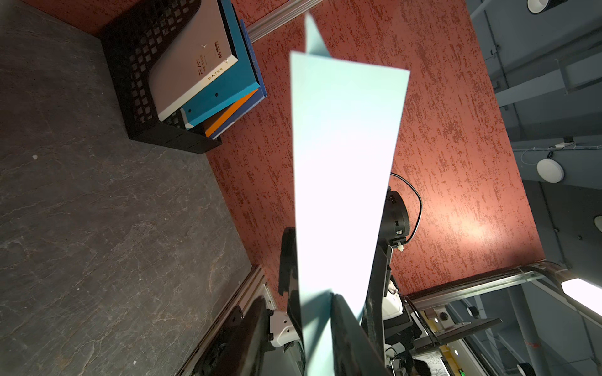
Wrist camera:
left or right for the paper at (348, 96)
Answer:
Looks like right.
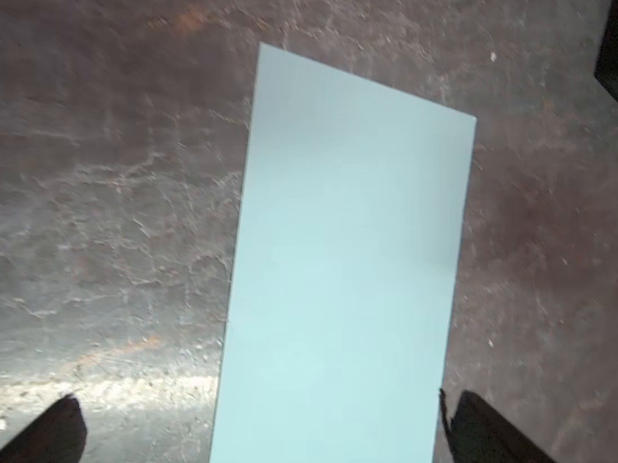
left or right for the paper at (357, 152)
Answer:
Looks like right.
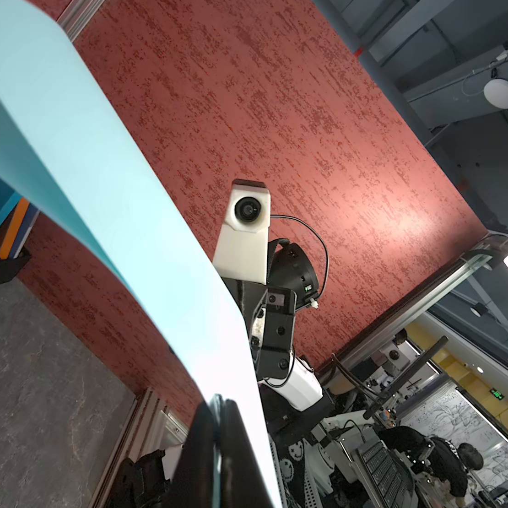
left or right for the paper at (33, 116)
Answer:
Looks like left.
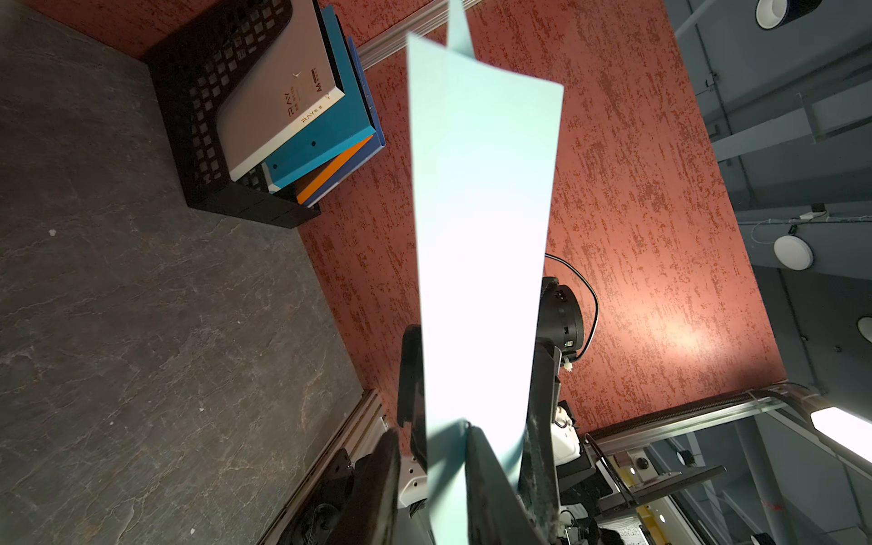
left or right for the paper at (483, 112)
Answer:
Looks like right.
